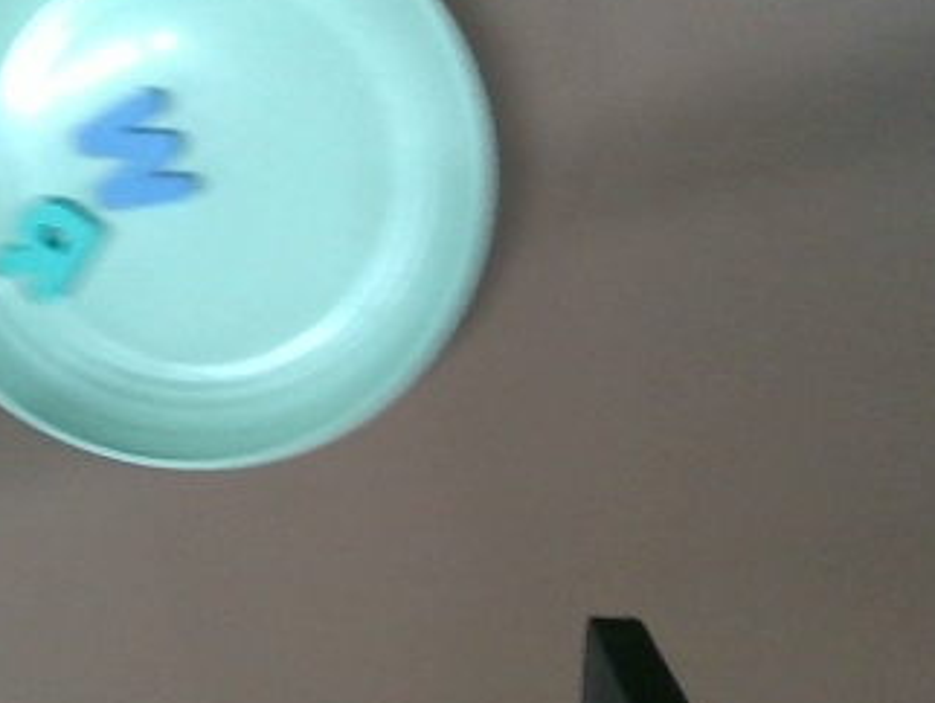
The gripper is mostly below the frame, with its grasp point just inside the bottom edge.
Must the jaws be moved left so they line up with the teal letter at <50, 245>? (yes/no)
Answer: Yes
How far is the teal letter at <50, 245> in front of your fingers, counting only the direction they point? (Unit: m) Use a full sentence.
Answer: For the fingertips to be even with the teal letter at <50, 245>, the arm must advance 0.227 meters.
